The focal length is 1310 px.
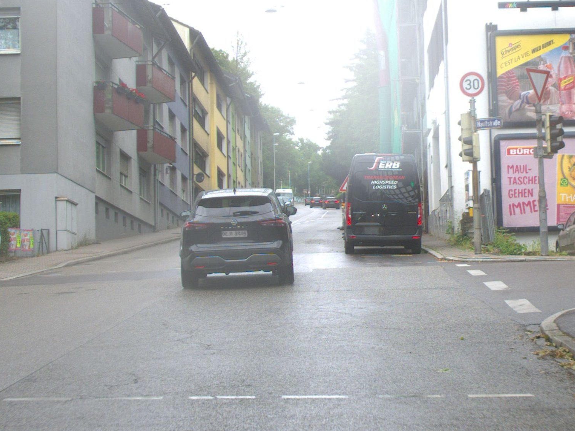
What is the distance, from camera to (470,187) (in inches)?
1499

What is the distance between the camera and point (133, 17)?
4739 centimetres

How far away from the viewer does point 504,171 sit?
38.0 m

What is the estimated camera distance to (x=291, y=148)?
2034cm

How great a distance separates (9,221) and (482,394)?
2511 centimetres

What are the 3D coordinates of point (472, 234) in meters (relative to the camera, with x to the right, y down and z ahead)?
(4.95, 0.50, 35.02)

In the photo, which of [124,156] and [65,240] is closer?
[65,240]

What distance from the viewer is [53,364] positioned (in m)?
12.4

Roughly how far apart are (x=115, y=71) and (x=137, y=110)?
2857mm

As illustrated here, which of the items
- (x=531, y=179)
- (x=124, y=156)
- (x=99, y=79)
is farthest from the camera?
(x=124, y=156)

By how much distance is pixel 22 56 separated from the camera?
40317 mm

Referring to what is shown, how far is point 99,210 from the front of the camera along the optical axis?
146 ft

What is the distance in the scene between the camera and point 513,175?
3778 centimetres

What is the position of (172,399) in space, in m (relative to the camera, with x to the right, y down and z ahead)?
(-0.88, 1.39, 10.02)

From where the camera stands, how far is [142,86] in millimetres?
54666

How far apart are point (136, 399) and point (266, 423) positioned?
5.30 ft

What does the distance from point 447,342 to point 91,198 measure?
30624 mm

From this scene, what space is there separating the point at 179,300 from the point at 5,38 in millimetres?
23172

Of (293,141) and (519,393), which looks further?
(293,141)

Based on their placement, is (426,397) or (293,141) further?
(293,141)

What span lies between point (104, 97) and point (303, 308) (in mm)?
29556

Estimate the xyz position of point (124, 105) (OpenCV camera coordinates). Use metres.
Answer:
(-5.70, -3.84, 46.11)

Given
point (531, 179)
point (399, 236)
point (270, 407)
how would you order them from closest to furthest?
point (270, 407), point (399, 236), point (531, 179)
